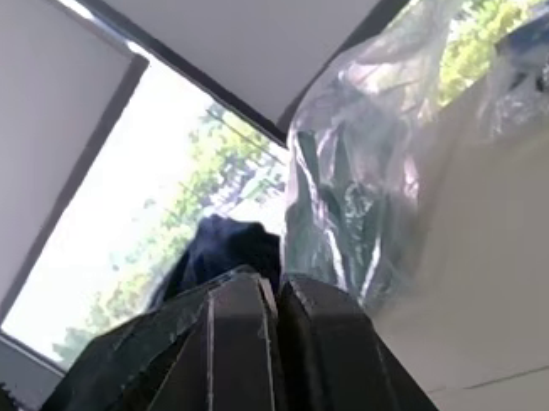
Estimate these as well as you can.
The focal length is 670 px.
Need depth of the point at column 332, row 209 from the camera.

23.8 inches.

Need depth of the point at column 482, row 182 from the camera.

21.4 inches.

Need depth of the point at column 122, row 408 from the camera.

5.4 inches.

